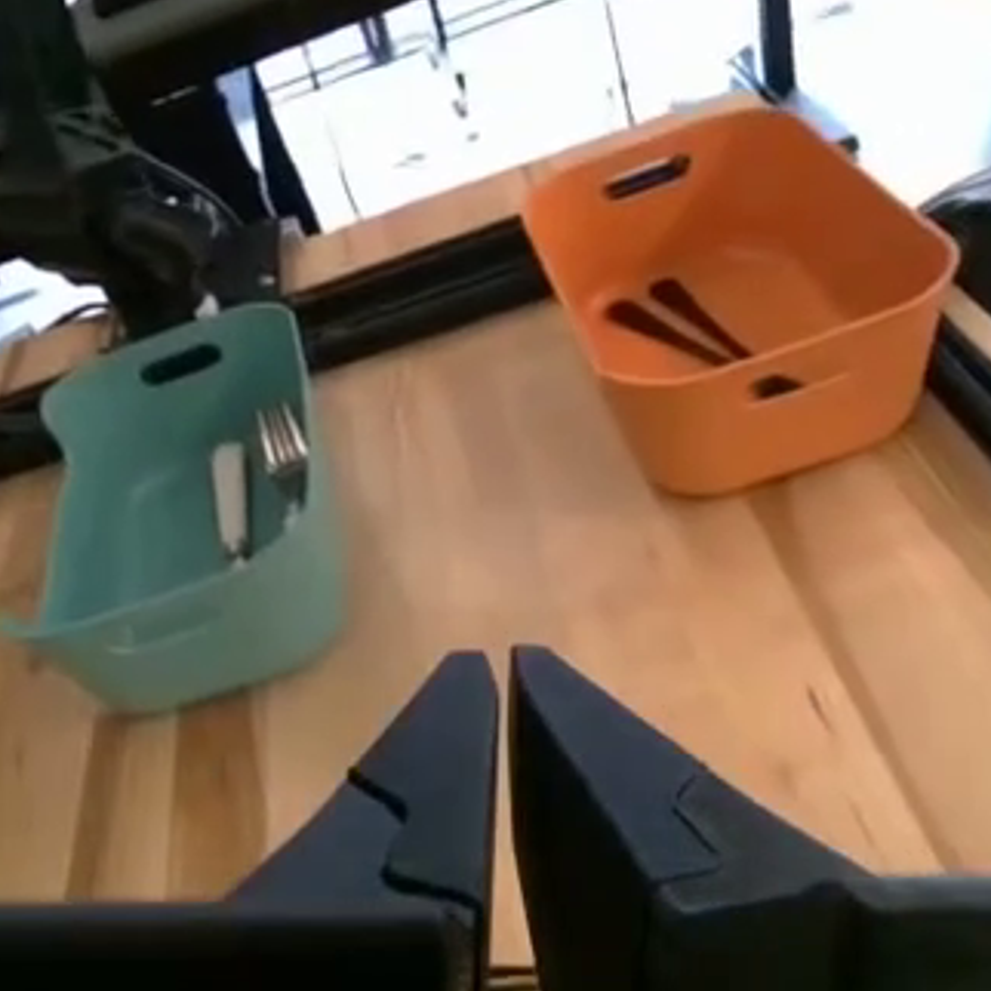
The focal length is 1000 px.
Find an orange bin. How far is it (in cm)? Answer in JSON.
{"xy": [749, 275], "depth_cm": 53.7}
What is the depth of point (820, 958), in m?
0.041
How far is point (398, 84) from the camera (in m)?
3.117
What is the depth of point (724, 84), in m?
2.484
